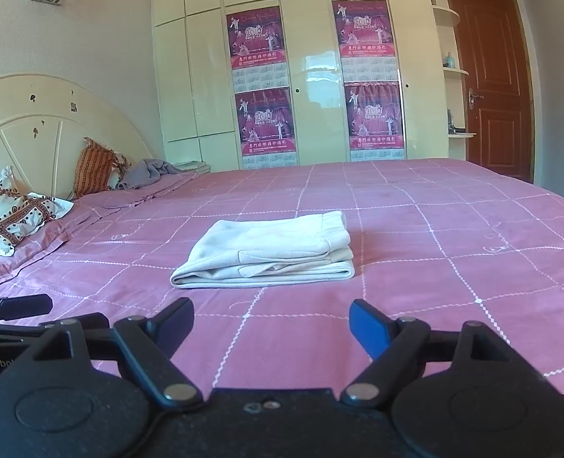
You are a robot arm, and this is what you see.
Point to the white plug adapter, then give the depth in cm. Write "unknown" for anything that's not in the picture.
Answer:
unknown
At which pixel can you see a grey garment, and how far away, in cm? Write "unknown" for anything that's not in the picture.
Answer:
(152,171), 156.1 centimeters
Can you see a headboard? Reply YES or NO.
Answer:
YES
